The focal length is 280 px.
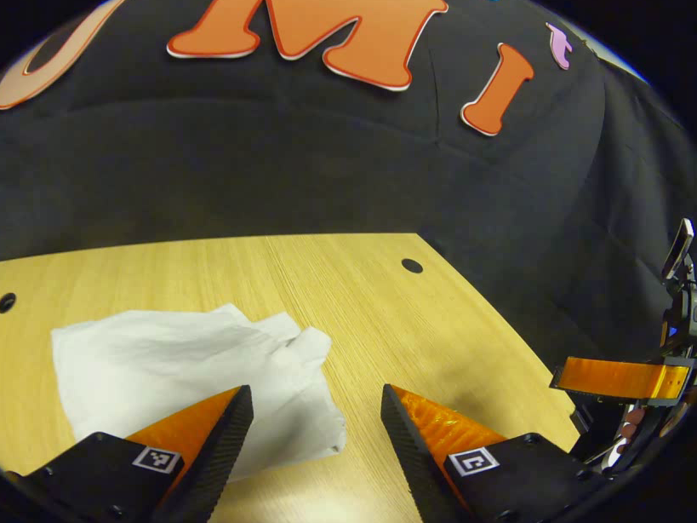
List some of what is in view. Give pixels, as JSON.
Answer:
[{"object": "trousers", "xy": [183, 371]}, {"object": "pale wooden table", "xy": [352, 307]}]

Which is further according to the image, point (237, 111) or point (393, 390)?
point (237, 111)

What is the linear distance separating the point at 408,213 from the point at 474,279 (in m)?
0.369

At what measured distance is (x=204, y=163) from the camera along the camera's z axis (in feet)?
1.046

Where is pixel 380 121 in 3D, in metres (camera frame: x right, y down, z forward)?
(0.058, -0.257, 0.386)

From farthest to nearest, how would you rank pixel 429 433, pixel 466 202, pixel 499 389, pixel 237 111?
pixel 466 202, pixel 499 389, pixel 237 111, pixel 429 433

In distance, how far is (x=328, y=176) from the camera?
434 millimetres

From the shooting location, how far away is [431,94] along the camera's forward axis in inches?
14.65

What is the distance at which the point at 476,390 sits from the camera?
0.344 metres

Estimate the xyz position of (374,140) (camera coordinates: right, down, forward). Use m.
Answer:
(0.048, -0.226, 0.410)

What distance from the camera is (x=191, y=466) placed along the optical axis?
0.053 m

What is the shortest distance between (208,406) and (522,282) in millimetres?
910

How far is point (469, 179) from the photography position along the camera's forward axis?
1.804 ft

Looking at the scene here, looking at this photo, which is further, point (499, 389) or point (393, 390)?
point (499, 389)

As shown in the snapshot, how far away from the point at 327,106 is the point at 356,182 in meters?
0.165

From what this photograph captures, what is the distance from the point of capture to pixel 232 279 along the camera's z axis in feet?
1.374

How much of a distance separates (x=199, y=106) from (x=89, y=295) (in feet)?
1.277

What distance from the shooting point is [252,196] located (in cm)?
39.9
